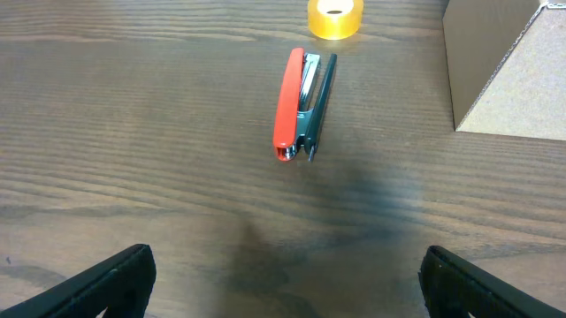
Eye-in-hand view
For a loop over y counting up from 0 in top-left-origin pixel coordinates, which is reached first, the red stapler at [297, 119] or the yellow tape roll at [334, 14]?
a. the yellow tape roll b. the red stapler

a.

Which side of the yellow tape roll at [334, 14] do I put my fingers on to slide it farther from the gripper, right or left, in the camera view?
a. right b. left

b.

